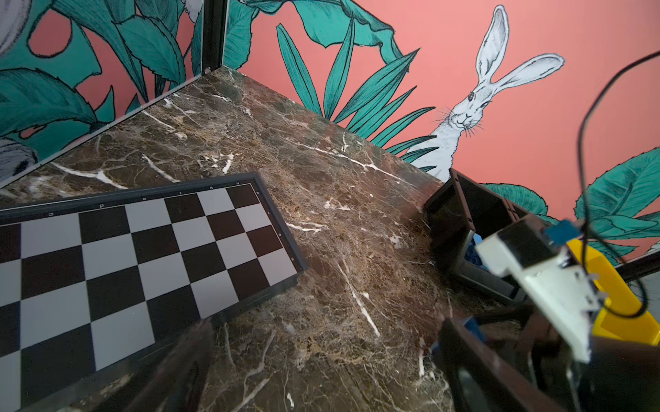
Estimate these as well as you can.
**Question:** Which is closer, the black plastic bin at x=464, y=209 or the checkerboard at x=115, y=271, to the gripper fingertips?
1) the checkerboard
2) the black plastic bin
**Answer:** 1) the checkerboard

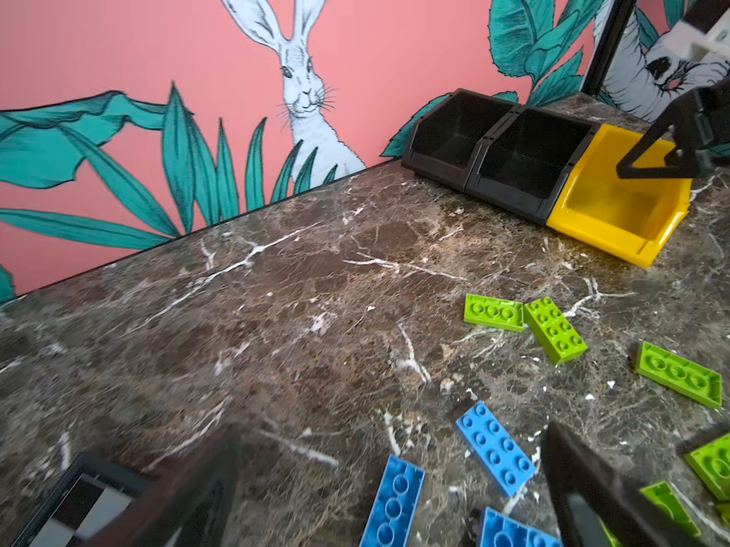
**Question:** Which is closer, the blue brick at x=388, y=525 or the lime green studded plastic brick at x=662, y=367, to the gripper fingertips?
1) the lime green studded plastic brick
2) the blue brick
**Answer:** 2) the blue brick

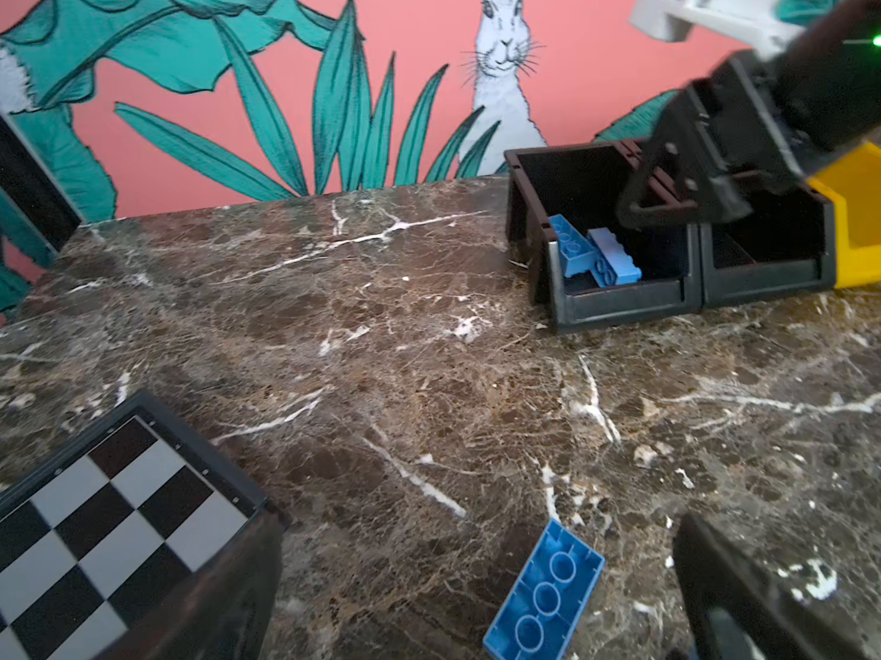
**Question:** Which is closer, the black plastic bin at x=569, y=181 or the checkerboard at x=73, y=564, to the gripper fingertips?
1) the black plastic bin
2) the checkerboard
**Answer:** 2) the checkerboard

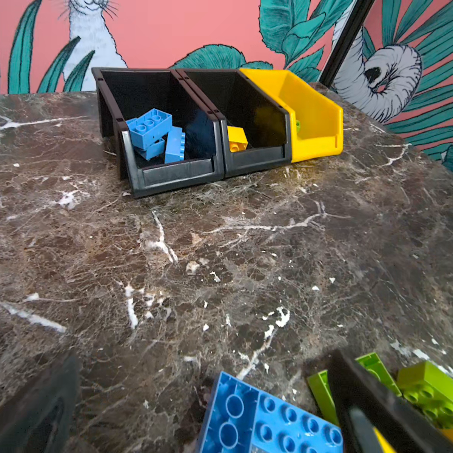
**Question:** Which is closer, the blue lego at x=151, y=125 or the yellow bin at x=320, y=144, to the gripper fingertips?
1) the yellow bin
2) the blue lego
**Answer:** 2) the blue lego

